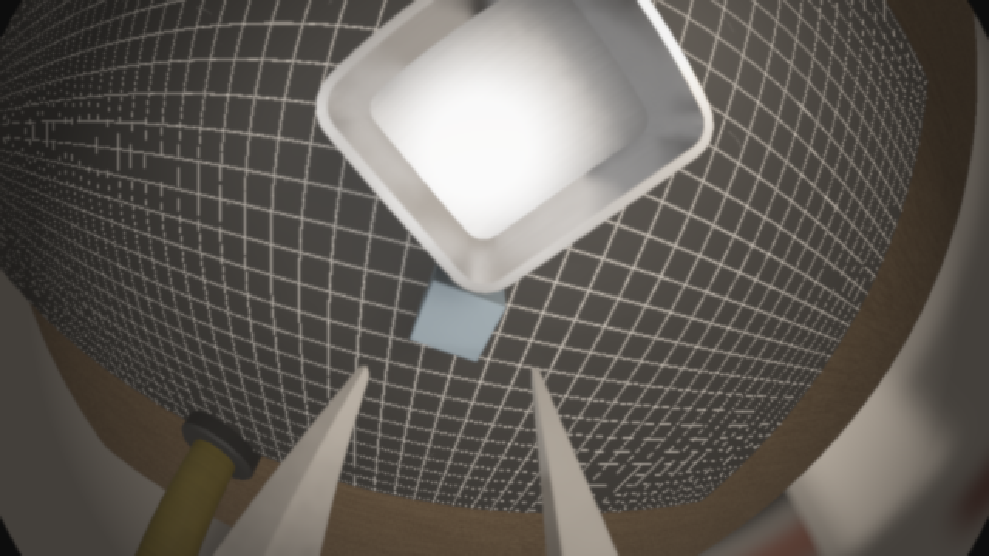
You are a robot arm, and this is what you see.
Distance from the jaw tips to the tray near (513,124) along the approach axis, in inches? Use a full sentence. Ignoring sideways offset, the tray near (513,124) is ahead of the fingertips along the gripper's axis by 2.2 in.
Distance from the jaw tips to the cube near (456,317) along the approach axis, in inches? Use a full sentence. Ignoring sideways offset, the cube near (456,317) is ahead of the fingertips along the gripper's axis by 1.0 in.
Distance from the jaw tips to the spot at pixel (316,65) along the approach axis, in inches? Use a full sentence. Ignoring sideways offset, the spot at pixel (316,65) is ahead of the fingertips along the gripper's axis by 2.2 in.
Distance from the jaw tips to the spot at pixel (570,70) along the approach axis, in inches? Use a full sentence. Ignoring sideways offset, the spot at pixel (570,70) is ahead of the fingertips along the gripper's axis by 2.2 in.
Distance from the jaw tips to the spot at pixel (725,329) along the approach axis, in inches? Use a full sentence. Ignoring sideways offset, the spot at pixel (725,329) is ahead of the fingertips along the gripper's axis by 2.5 in.
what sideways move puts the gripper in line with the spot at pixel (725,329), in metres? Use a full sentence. The sideways correction needed to align the end effector with the spot at pixel (725,329) is 0.176 m to the right.
